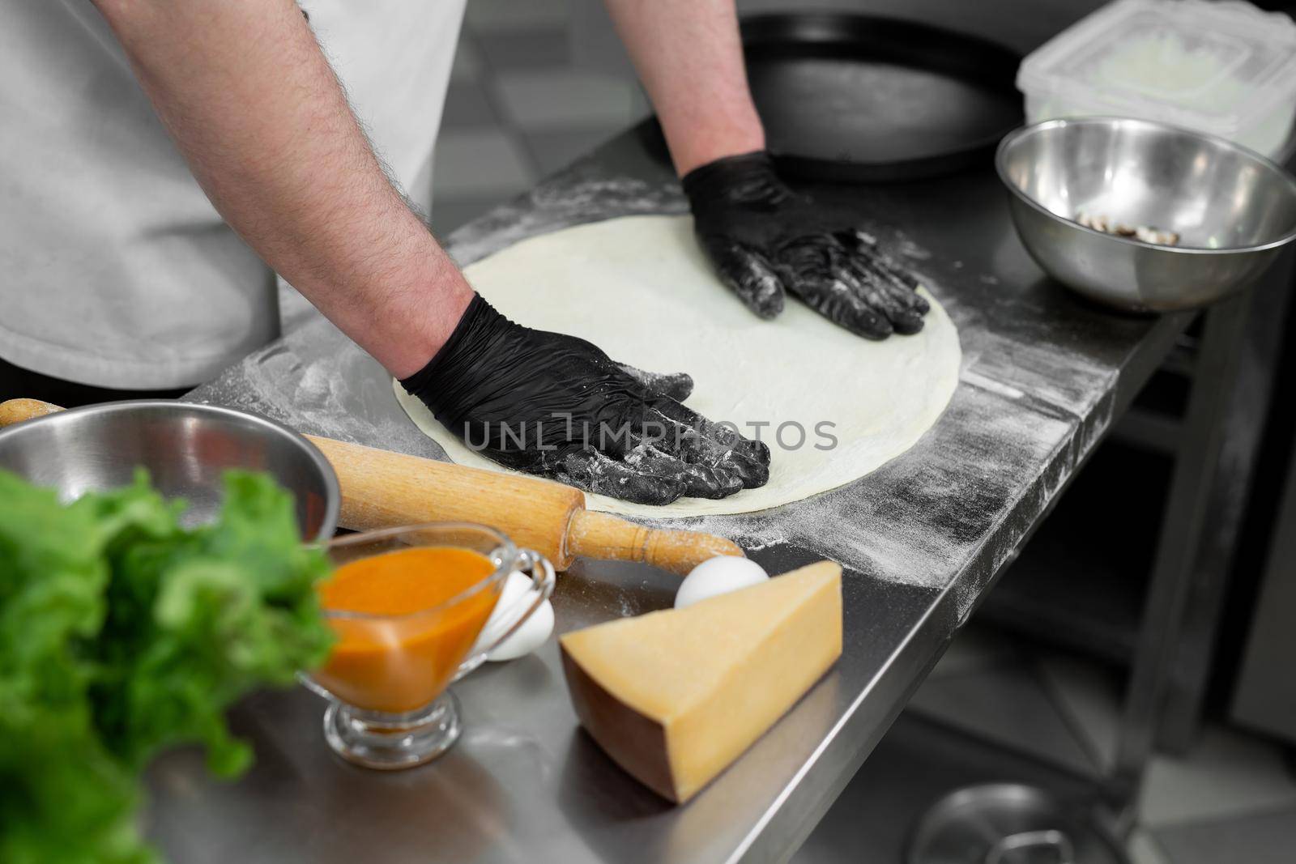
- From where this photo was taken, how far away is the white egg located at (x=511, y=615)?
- Roughly 844mm.
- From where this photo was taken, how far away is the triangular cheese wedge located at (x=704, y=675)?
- Roughly 805mm.
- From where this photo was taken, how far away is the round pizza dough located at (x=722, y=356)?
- Roughly 1164mm.
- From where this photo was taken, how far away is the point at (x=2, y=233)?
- Roughly 1122mm.
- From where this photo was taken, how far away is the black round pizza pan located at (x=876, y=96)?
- Roughly 1490mm.
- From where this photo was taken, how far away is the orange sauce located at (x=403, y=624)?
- Roughly 775mm.
